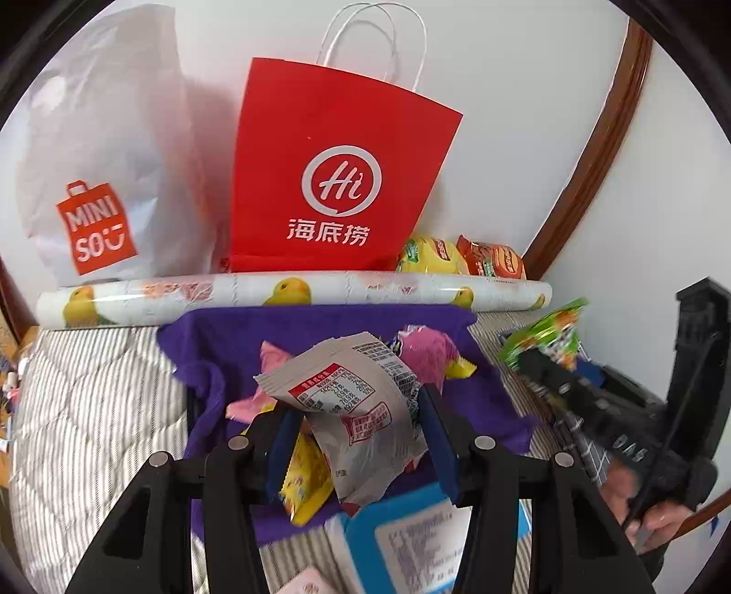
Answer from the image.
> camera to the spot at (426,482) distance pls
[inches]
It's about 7.5 inches away.
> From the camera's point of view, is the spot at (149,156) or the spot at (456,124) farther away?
The spot at (456,124) is more distant.
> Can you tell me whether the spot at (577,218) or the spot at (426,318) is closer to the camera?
Should be the spot at (426,318).
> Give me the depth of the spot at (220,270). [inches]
13.1 inches or so.
